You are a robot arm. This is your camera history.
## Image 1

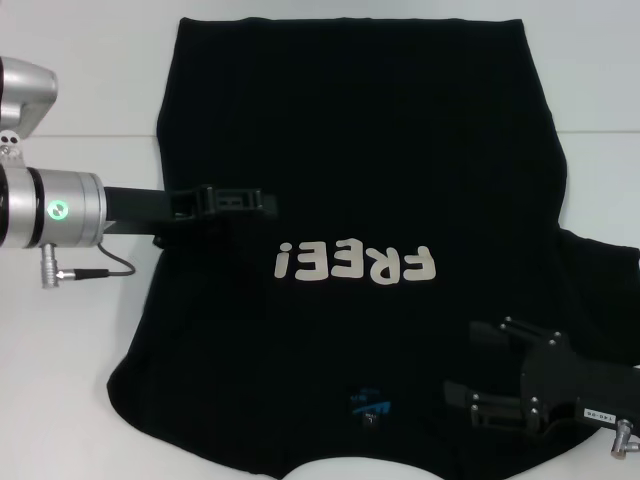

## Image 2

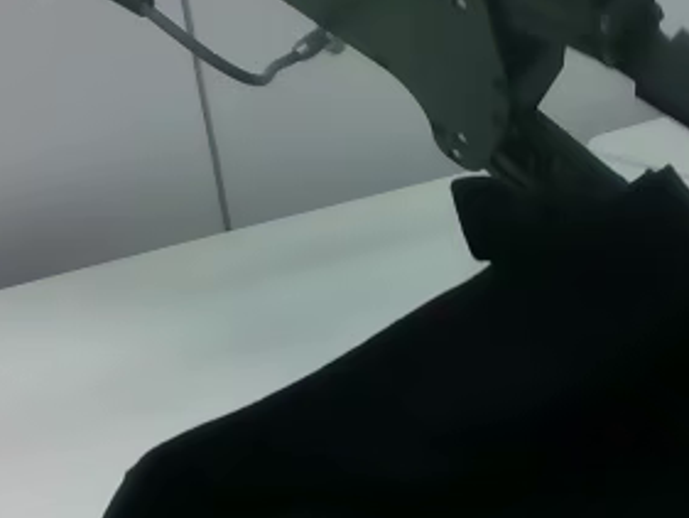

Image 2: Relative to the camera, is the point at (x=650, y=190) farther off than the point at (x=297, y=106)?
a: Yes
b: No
b
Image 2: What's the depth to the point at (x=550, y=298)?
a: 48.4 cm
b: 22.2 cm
a
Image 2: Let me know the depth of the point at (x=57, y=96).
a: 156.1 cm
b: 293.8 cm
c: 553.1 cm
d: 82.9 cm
d
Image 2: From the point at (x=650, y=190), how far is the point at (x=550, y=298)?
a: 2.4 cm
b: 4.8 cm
b
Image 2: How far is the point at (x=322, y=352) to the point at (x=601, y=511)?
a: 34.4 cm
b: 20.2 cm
b
